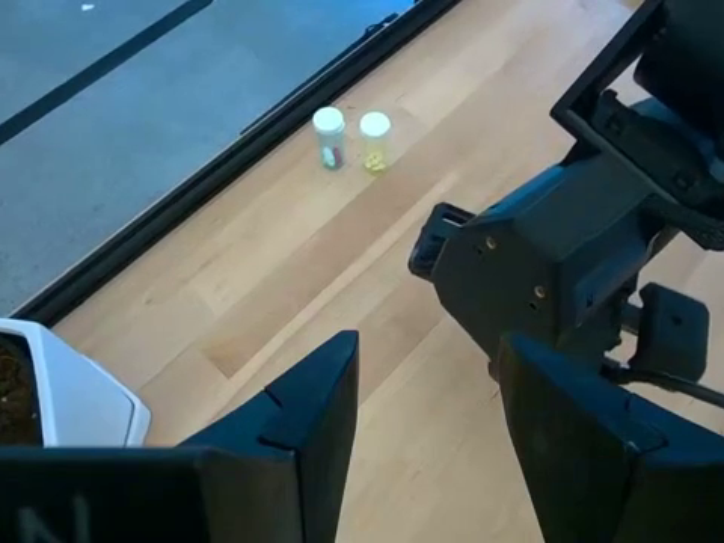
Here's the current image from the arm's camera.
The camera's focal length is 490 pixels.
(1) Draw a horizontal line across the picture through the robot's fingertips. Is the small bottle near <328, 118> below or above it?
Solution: Above
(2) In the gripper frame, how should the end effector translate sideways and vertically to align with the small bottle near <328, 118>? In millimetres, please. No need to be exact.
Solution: 61 to the left, 39 up
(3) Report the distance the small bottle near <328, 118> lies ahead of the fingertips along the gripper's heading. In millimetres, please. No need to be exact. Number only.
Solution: 357
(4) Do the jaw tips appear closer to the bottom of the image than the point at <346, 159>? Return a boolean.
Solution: True
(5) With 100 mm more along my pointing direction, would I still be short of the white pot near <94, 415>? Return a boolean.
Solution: True
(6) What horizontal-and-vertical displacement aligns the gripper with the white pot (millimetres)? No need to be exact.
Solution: 195 to the left, 133 down
